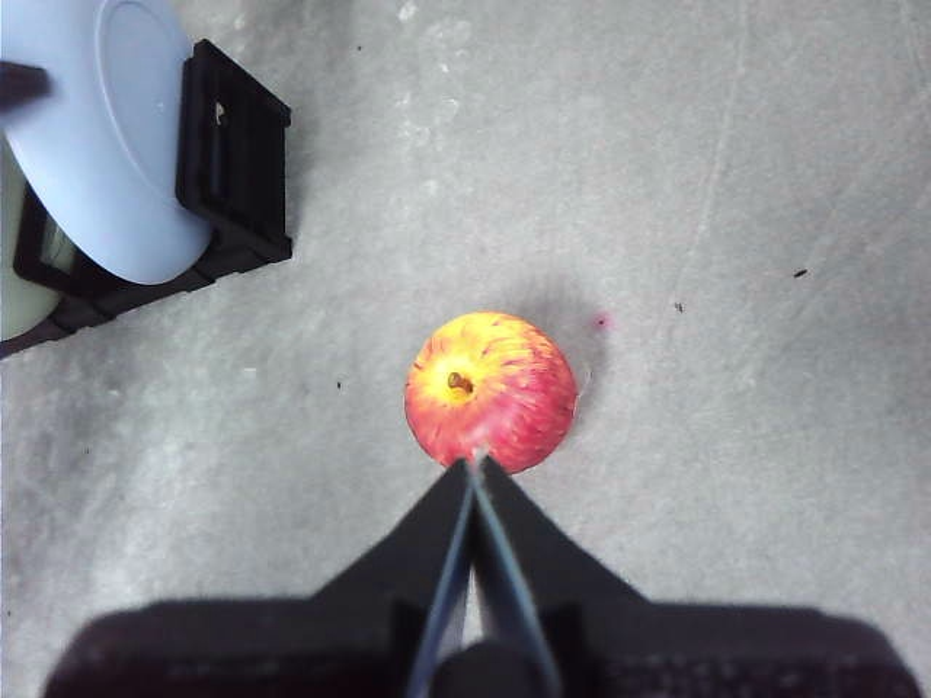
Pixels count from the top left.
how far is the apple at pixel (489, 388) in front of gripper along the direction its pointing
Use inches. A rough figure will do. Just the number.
5
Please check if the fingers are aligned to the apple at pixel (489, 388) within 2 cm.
No.
